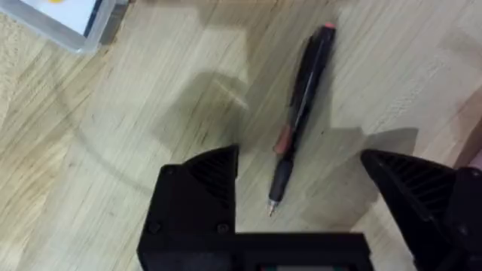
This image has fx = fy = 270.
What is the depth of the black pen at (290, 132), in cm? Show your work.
Actual size ~ 13.1 cm
Opposite edges: (268, 200), (327, 22)
Apparent size = sqrt((327 - 268)**2 + (200 - 22)**2) = 188 px
Distance from the camera = focal length * actual size / apparent size = 270 * 13.1 / 188 = 18.8 cm
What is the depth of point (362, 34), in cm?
18.0
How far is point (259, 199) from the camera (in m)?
0.221
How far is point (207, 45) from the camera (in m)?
0.181
